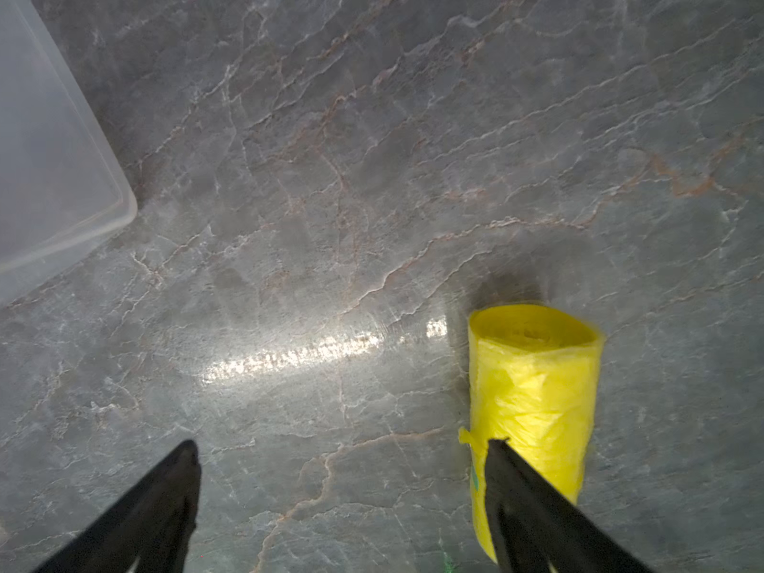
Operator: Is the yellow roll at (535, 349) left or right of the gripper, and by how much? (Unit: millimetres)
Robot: 77 mm right
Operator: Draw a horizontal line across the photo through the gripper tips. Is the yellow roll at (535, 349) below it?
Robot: no
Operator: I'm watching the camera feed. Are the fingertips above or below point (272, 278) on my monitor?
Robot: below
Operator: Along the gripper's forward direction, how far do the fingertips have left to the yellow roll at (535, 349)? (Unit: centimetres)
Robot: 4.0 cm
